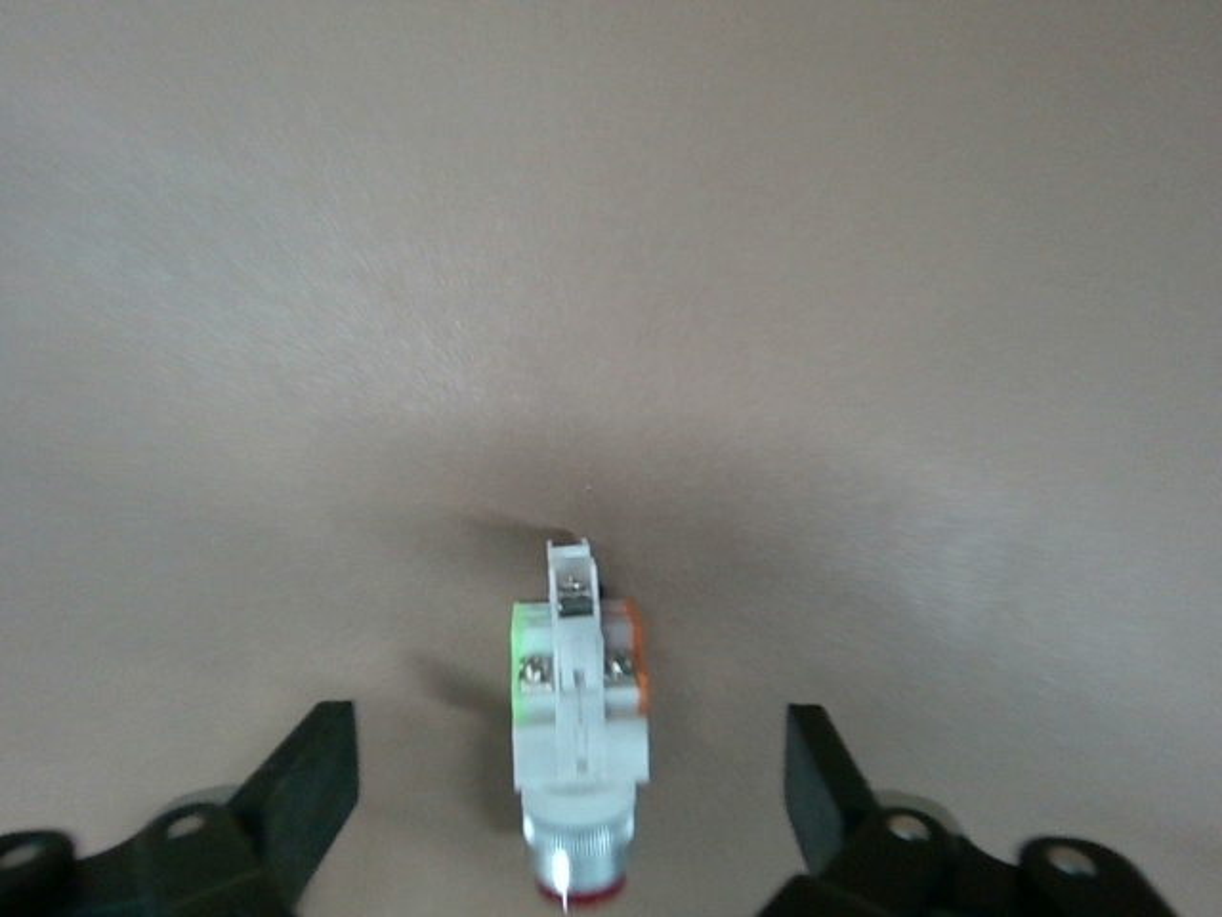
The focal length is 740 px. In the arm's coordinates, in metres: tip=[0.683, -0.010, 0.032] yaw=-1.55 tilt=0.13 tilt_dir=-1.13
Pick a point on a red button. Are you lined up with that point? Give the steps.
Red button: pixel (575, 742)
Going straight down, the gripper lands at: (570, 746)
Error right in the picture ≈ 0.001 m
Error up in the picture ≈ 0.003 m
Picture right, in the arm's axes = (cos(yaw), sin(yaw)) = (cos(-1.55), sin(-1.55)) = (0.021, -1.000)
Picture up, in the arm's axes = (-sin(yaw), cos(yaw)) = (1.000, 0.021)
Move = error right * picture right + error up * picture up = 0.001 * (0.021, -1.000) + 0.003 * (1.000, 0.021) = (0.003, -0.001) m
Target = tip + move = (0.683, -0.010) + (0.003, -0.001) = (0.686, -0.011) m
Length of the move = sqrt(0.003^2 + (-0.001)^2) = 0.003 m
Lined up (within 0.02 m)? 0.003 < 0.02, so yes
